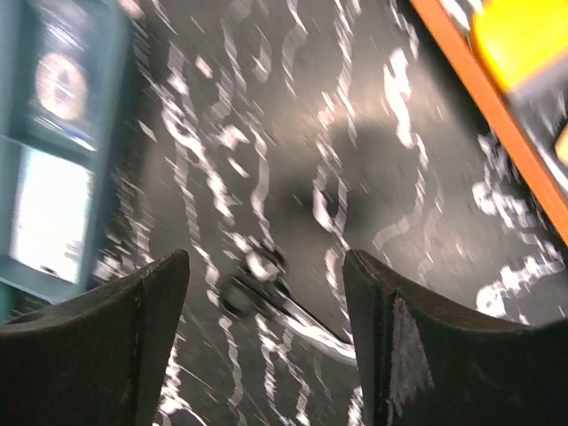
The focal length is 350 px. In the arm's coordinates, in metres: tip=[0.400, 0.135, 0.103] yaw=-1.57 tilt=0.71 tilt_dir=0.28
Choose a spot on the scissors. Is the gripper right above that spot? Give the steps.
Scissors: pixel (257, 290)
Where the gripper would land: (300, 214)
Error right in the image: about -0.030 m
Error up in the image: about -0.058 m
Image right, in the arm's axes = (cos(yaw), sin(yaw)) = (cos(-1.57), sin(-1.57)) = (0.001, -1.000)
Image up, in the arm's axes = (-sin(yaw), cos(yaw)) = (1.000, 0.001)
Move = error right * image right + error up * image up = -0.030 * (0.001, -1.000) + (-0.058) * (1.000, 0.001) = (-0.058, 0.030) m
Target = tip + move = (0.400, 0.135) + (-0.058, 0.030) = (0.342, 0.165) m
Length of the move = sqrt((-0.058)^2 + 0.030^2) = 0.065 m
Lined up (within 0.02 m)? 0.065 >= 0.02, so no
